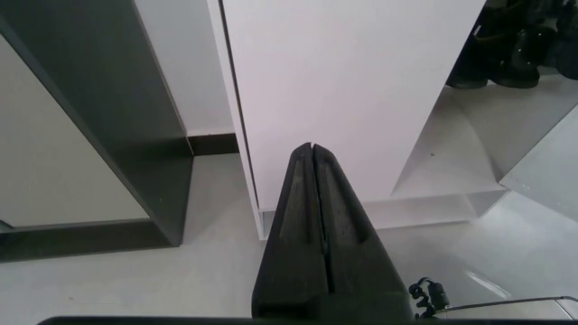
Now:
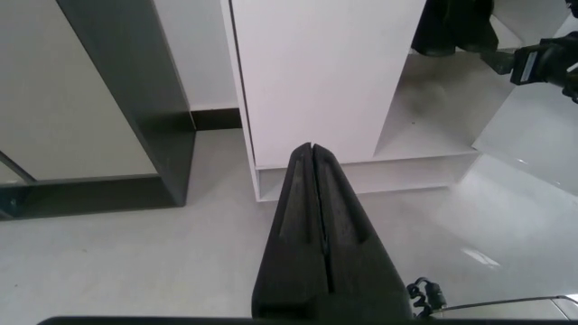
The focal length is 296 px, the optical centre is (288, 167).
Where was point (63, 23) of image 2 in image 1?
[23, 71]
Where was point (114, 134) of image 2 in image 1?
[96, 183]
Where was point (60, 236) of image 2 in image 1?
[41, 282]
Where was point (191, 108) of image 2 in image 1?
[187, 134]
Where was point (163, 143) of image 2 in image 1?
[155, 183]
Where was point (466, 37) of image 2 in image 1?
[503, 72]
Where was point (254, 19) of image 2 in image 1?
[259, 62]
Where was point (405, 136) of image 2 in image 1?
[425, 171]
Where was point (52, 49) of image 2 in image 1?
[13, 98]
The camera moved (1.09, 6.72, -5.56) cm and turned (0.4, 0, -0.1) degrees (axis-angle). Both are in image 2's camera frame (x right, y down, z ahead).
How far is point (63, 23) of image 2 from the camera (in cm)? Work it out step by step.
Match in image 1: (23, 71)
Lens distortion: small
Without the rotation = (23, 71) rotated by (-0.4, 0, 0.1) degrees = (24, 73)
Disparity in y = 73 − 23 = 50 px
Pixels from centre = 73 − 167 = -94 px
Depth = (focal length × move down − pixels from centre × move ahead) ÷ disparity = (296 × 6.72 − (-94) × (-5.56)) ÷ 50 = (1989.12 − 522.64) ÷ 50 = 1466.48 ÷ 50 = 29.3 cm
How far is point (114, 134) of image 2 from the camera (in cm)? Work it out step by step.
Match in image 1: (96, 183)
Lens distortion: small
Without the rotation = (96, 183) rotated by (-0.4, 0, 0.1) degrees = (96, 185)
Disparity in y = 185 − 134 = 51 px
Pixels from centre = 185 − 167 = 18 px
Depth = (focal length × move down − pixels from centre × move ahead) ÷ disparity = (296 × 6.72 − 18 × (-5.56)) ÷ 51 = (1989.12 − (-100.08)) ÷ 51 = 2089.2 ÷ 51 = 41.0 cm
